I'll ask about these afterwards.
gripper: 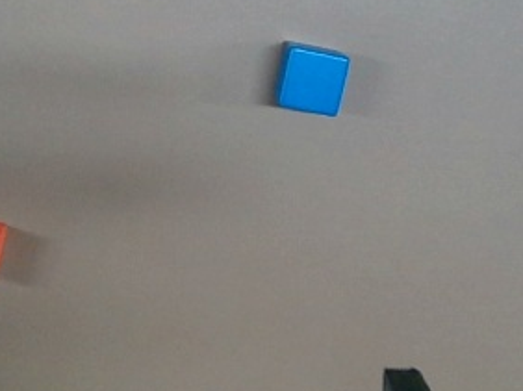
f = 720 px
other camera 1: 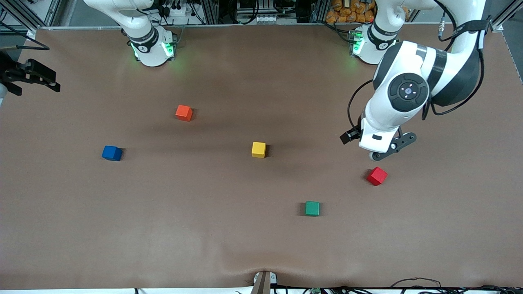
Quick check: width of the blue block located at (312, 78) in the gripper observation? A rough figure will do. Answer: 0.06 metres.
